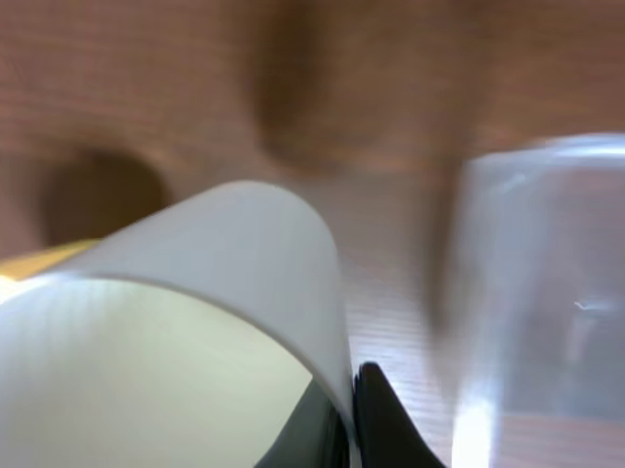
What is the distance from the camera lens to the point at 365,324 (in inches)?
10.35

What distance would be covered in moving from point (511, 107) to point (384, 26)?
83 mm

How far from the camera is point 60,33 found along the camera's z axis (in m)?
0.240

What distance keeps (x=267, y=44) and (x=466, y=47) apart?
0.109 meters

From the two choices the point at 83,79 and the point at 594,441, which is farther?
the point at 594,441

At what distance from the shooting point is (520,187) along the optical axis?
0.239 meters

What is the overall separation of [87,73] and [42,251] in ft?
0.363

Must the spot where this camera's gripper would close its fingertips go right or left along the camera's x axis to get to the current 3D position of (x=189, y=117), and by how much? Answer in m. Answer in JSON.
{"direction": "left", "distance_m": 0.075}

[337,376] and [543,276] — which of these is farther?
[543,276]

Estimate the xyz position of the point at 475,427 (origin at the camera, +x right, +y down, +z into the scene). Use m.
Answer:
(0.109, 0.129, 0.273)

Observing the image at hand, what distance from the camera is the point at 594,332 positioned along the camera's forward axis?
25.4 cm

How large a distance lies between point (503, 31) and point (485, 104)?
0.039 meters

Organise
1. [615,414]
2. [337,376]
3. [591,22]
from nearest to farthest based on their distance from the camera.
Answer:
[337,376]
[591,22]
[615,414]

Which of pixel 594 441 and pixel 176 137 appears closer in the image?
pixel 176 137

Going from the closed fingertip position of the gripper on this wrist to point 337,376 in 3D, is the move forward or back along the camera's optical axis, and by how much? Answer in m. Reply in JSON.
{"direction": "back", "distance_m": 0.017}

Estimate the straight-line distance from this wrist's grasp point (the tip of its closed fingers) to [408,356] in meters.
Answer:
0.185

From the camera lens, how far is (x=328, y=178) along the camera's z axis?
0.807 feet

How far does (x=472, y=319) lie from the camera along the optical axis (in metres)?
0.257

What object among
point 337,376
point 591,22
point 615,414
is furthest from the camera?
point 615,414

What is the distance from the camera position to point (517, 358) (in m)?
0.261

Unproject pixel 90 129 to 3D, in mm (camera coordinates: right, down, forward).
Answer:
(-127, -60, 250)

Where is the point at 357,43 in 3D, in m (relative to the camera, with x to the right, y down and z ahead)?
(0.025, -0.104, 0.230)

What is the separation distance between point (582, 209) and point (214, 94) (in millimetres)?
224

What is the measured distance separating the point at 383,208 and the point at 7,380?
19.8 cm

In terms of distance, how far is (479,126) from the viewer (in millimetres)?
234

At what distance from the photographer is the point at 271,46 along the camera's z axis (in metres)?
0.233

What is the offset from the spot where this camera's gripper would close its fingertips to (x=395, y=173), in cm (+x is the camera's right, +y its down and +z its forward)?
(4.3, -6.9, 14.8)
